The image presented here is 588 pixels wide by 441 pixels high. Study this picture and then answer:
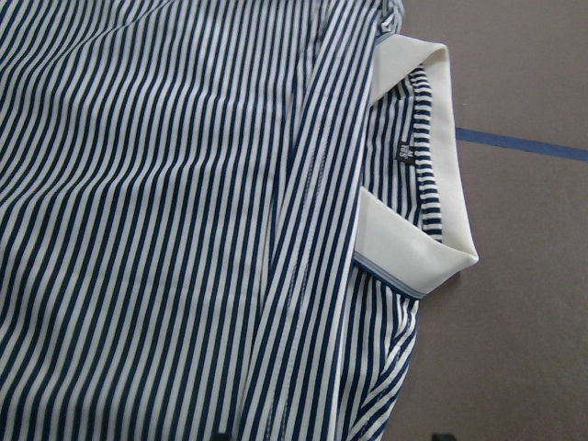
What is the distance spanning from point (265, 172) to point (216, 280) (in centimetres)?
7.2

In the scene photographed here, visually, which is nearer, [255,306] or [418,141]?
[255,306]

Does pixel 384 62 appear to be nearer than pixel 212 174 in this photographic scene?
No

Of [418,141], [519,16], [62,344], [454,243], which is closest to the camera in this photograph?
[62,344]

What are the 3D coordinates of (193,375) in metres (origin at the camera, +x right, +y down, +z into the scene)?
(-0.050, 0.077, 0.209)

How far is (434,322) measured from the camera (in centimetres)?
24.0

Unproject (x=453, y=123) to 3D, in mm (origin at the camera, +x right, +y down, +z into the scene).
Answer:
(106, -64, 285)

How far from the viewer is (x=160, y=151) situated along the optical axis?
0.26 metres

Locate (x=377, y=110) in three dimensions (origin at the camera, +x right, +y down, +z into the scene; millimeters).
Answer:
(56, -74, 289)

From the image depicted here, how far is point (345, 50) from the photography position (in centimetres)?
29.9

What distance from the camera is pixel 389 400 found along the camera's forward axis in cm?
21.6

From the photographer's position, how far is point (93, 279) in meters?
0.22

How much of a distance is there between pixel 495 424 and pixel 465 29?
28.7 centimetres

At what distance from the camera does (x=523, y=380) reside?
234 mm

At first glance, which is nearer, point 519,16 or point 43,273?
point 43,273

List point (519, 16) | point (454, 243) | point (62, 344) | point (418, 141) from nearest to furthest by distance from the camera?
point (62, 344), point (454, 243), point (418, 141), point (519, 16)

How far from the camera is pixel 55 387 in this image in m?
0.20

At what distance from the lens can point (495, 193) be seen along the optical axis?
0.28 meters

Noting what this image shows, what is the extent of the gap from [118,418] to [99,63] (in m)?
0.21

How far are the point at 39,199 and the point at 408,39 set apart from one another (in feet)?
0.85

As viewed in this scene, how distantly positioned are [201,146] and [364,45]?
13.7 cm

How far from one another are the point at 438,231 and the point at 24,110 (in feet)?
0.84

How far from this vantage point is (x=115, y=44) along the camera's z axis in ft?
0.92
